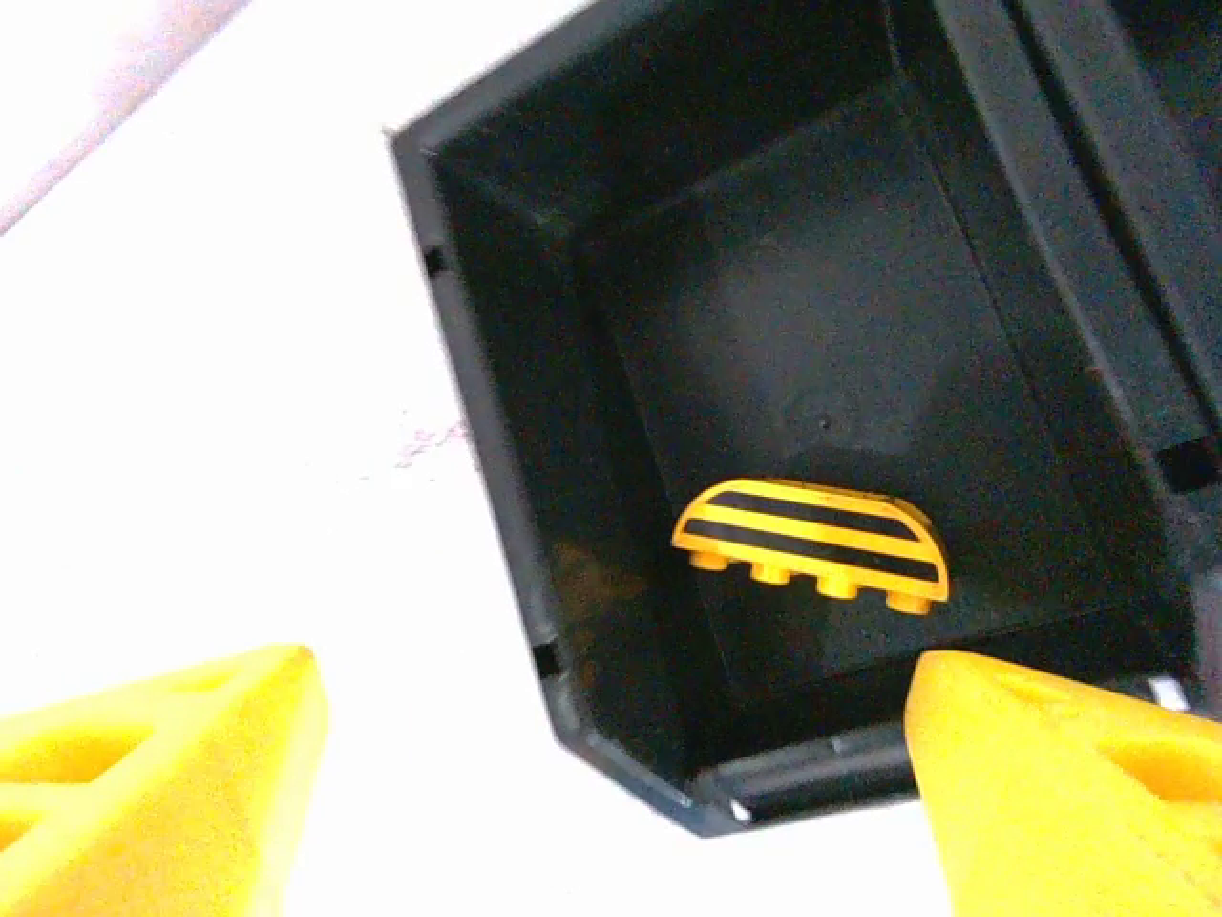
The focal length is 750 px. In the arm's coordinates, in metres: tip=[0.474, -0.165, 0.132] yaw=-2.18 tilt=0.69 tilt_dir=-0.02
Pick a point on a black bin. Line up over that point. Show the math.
Black bin: at (766, 237)
Spot straight below the gripper: (801, 582)
Error right in the picture ≈ -0.010 m
Error up in the picture ≈ 0.096 m
Picture right, in the arm's axes = (cos(yaw), sin(yaw)) = (cos(-2.18), sin(-2.18)) = (-0.572, -0.820)
Picture up, in the arm's axes = (-sin(yaw), cos(yaw)) = (0.820, -0.572)
Move = error right · picture right + error up · picture up = -0.010 · (-0.572, -0.820) + 0.096 · (0.820, -0.572) = (0.084, -0.047) m
Goal = tip + move = (0.474, -0.165) + (0.084, -0.047) = (0.558, -0.212) m
Length of the move = √(0.084² + (-0.047)²) = 0.096 m
Lined up before the move (within 0.02 m)? 0.096 ≥ 0.02, so no
